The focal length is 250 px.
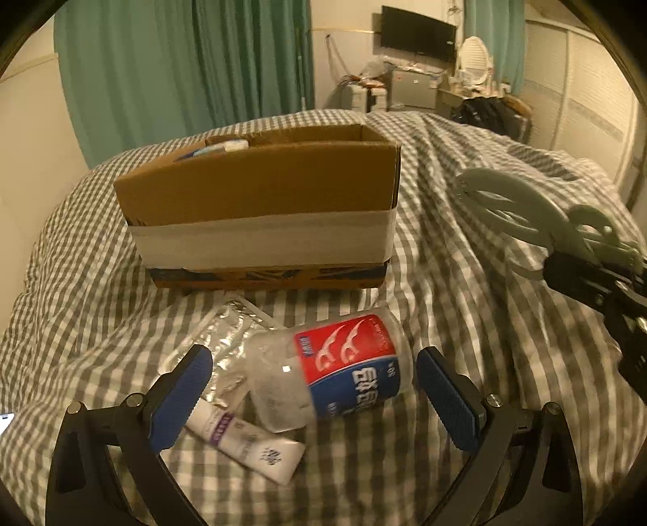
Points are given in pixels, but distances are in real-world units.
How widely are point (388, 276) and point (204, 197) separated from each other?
0.562 feet

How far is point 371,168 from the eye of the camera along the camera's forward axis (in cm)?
12.9

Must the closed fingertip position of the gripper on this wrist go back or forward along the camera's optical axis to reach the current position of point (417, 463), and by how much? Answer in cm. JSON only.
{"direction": "back", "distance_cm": 2.0}

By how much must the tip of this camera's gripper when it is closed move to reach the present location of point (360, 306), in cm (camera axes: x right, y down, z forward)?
(3.8, -1.1, 6.9)

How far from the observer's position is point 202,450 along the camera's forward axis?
0.121 m

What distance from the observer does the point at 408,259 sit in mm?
239

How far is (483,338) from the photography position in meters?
0.145

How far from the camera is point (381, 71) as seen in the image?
1335 millimetres

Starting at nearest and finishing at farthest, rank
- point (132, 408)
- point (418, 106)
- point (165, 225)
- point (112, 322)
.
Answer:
point (132, 408), point (165, 225), point (112, 322), point (418, 106)

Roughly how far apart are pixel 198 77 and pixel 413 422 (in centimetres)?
225.0

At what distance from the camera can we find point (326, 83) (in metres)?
1.585

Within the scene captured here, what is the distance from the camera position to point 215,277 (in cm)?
18.6

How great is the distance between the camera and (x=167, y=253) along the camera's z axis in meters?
0.171

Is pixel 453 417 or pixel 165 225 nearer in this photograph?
pixel 453 417

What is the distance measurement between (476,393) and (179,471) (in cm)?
17.1

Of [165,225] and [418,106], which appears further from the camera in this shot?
[418,106]

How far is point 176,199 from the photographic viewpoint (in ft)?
0.464

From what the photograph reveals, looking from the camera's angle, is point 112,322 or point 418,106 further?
point 418,106

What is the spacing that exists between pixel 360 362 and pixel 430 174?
0.301 meters

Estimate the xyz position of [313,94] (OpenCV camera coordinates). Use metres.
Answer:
(-0.009, -1.514, 1.663)

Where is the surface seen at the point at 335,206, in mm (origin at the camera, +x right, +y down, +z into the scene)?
(13, -42, 145)

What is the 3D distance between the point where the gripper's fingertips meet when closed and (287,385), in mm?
29

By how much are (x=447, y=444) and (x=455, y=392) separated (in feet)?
0.275

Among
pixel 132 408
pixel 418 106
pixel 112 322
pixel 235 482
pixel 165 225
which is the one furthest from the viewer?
pixel 418 106

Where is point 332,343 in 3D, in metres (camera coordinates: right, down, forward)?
(0.009, 0.033, 0.121)

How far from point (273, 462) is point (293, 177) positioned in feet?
0.559

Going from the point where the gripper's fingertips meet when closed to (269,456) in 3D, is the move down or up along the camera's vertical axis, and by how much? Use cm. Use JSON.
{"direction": "down", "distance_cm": 7.5}
